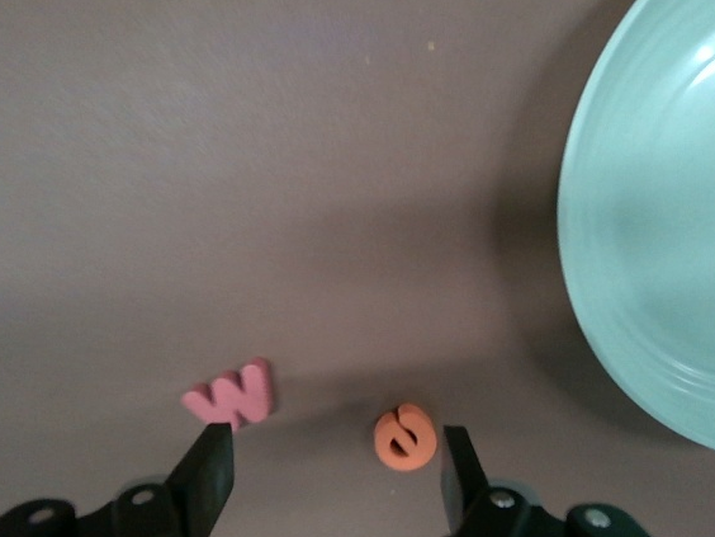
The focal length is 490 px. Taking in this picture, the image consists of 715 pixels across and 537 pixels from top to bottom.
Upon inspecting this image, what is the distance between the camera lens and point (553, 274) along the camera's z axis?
0.192 m

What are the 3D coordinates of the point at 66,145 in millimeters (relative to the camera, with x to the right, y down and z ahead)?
(-113, -48, 193)

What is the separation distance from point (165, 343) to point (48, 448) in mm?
76

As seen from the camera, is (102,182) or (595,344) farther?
(102,182)

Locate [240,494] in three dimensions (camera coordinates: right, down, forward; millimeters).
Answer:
(-52, 101, 220)

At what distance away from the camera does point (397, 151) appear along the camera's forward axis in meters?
0.186

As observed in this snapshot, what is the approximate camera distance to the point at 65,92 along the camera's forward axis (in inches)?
7.42

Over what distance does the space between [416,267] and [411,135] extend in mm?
51

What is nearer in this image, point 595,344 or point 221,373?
point 595,344

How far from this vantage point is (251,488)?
0.219m

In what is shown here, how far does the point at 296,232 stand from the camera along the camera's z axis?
0.195 meters

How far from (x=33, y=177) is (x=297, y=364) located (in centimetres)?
12.8

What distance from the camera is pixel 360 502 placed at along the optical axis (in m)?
0.218

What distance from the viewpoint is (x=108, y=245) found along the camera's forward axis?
20.0cm

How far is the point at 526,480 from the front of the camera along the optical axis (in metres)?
0.212

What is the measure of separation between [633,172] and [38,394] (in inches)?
10.18

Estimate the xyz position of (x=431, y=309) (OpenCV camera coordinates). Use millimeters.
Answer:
(30, 16, 198)

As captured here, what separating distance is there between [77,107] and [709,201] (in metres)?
0.241

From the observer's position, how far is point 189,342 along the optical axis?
0.207 meters

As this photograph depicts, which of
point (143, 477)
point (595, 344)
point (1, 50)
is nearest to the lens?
point (595, 344)

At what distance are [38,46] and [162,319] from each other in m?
0.113

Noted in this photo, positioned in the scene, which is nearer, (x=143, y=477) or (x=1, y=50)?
(x=1, y=50)

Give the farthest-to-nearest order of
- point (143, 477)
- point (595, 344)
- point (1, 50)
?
point (143, 477) > point (1, 50) > point (595, 344)
